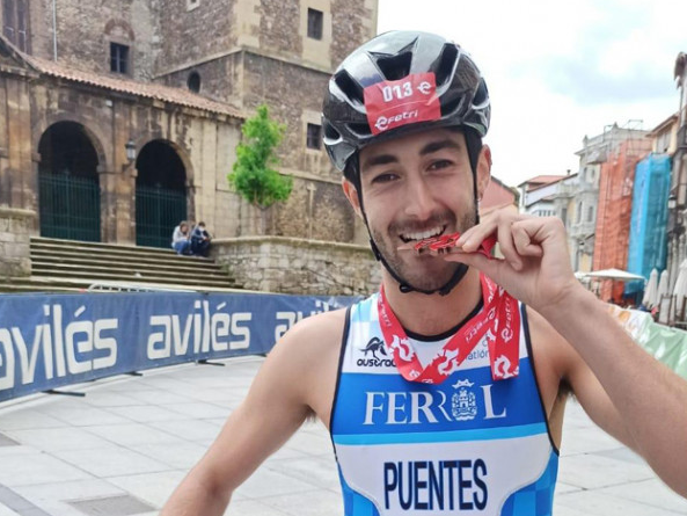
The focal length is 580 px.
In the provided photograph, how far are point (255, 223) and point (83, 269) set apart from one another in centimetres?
916

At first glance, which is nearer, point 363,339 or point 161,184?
point 363,339

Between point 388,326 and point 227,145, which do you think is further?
point 227,145

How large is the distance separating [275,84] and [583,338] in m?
27.9

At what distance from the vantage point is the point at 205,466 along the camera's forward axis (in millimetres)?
1710

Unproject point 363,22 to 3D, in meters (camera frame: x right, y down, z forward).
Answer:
(1.07, -12.63, 30.83)

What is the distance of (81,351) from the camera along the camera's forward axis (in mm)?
8637

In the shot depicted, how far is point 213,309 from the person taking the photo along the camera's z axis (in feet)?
38.4

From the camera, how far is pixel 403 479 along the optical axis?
155 cm

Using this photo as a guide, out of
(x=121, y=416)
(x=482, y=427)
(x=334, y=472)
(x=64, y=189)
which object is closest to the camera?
(x=482, y=427)

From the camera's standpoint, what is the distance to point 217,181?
25.0 m

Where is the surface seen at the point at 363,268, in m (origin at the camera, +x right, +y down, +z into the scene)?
(0.76, 0.39, 21.76)

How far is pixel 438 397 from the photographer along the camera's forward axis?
156 cm

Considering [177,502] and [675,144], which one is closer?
[177,502]

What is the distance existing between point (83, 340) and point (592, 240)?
6182 centimetres

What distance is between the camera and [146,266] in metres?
19.3

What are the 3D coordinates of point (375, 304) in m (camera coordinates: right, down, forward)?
(0.10, 0.15, 1.83)

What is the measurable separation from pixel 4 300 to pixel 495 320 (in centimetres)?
729

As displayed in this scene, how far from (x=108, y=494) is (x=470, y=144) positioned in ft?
14.9

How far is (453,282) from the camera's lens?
158cm

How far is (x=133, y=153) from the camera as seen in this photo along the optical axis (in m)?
22.2

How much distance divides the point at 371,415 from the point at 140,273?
59.7 feet

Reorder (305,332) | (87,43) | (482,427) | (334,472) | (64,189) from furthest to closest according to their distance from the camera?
(87,43) → (64,189) → (334,472) → (305,332) → (482,427)
